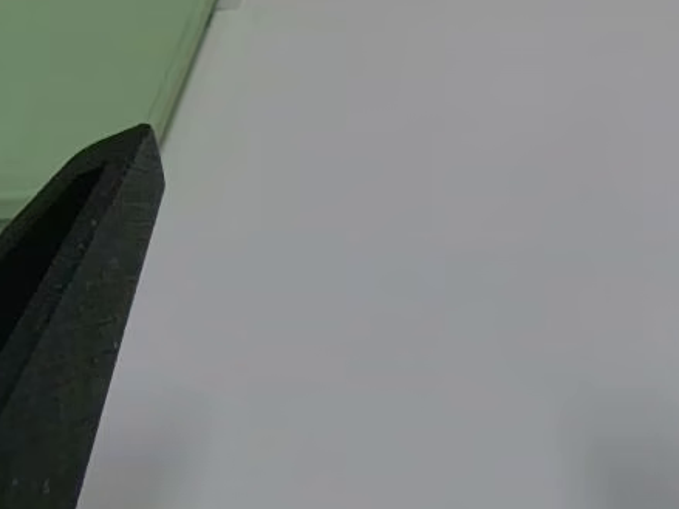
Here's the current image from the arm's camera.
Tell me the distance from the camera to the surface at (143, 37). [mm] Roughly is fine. About 325 mm
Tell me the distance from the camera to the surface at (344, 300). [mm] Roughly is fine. About 244 mm
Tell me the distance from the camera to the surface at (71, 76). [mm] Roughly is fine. About 313 mm
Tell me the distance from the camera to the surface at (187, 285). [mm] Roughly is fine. About 253 mm
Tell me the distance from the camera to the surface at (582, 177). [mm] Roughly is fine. About 267 mm
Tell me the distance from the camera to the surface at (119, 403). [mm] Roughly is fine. About 230 mm
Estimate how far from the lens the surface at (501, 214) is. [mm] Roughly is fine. About 260 mm
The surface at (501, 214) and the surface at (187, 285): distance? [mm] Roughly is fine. About 81 mm
